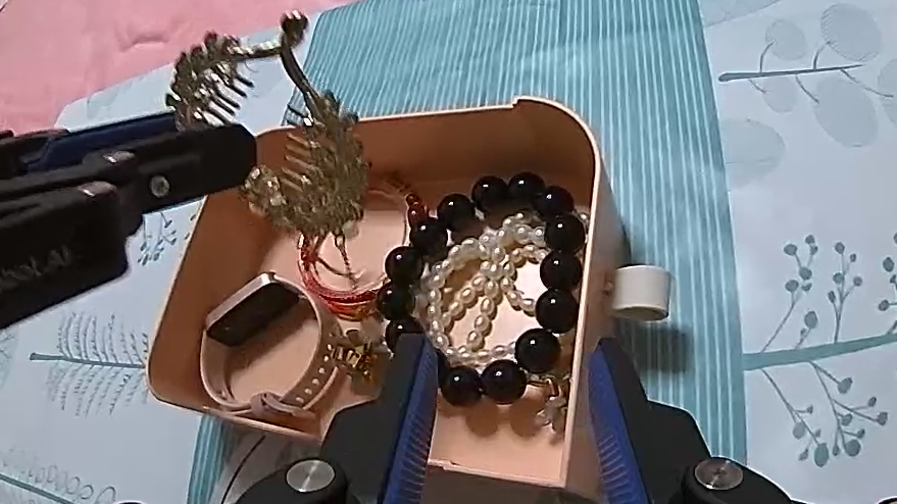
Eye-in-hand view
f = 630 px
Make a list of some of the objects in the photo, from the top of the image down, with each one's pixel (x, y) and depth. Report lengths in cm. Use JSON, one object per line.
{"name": "black bead bracelet", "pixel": [458, 220], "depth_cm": 25.1}
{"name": "white pearl bracelet", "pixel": [497, 254], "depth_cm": 24.5}
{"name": "pink smartwatch", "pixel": [267, 299], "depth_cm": 25.3}
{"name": "red string bracelet", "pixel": [356, 303], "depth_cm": 24.6}

